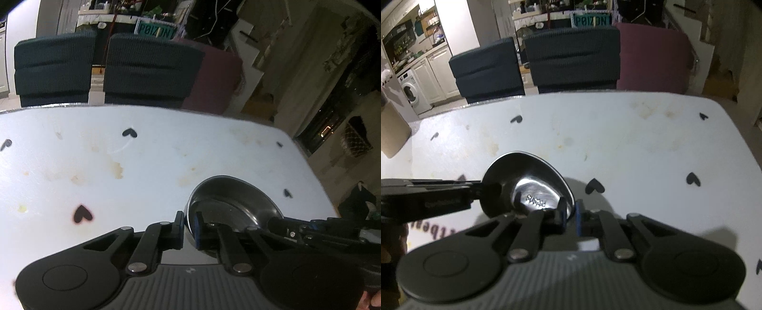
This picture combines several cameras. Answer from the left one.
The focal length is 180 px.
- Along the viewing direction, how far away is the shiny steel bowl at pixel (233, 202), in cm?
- Somewhere near 20.5 cm.
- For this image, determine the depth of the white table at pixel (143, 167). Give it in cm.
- I'd say 28.1 cm.
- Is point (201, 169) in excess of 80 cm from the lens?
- no
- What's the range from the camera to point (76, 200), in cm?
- The depth is 20.6 cm.
